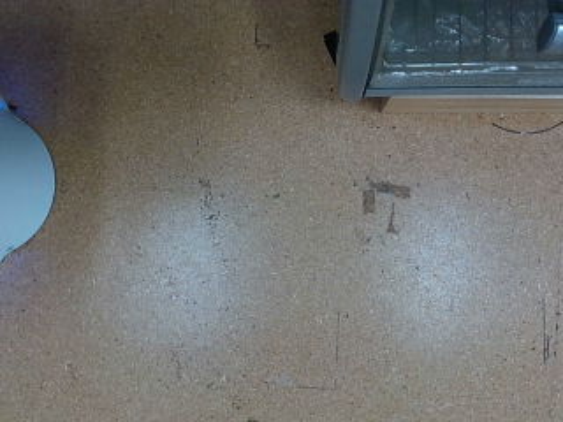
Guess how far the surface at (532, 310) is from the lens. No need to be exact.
20 inches
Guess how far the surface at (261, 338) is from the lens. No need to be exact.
20 inches
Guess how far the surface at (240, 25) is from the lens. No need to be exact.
21 inches
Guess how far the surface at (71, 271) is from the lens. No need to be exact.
21 inches
